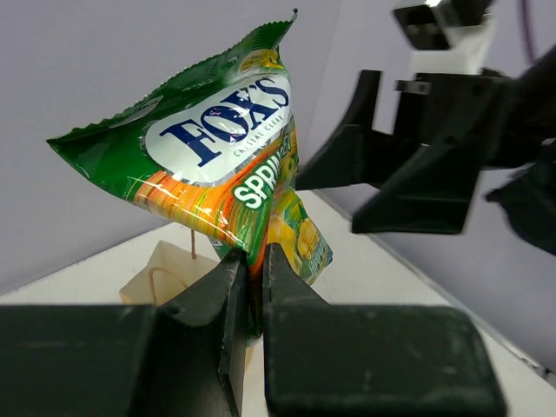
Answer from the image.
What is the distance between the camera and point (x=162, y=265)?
approximately 15.9in
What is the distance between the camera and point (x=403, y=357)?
approximately 1.2in
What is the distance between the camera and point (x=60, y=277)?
approximately 23.5in
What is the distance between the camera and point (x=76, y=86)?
approximately 17.7in
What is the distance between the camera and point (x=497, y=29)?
approximately 19.7in
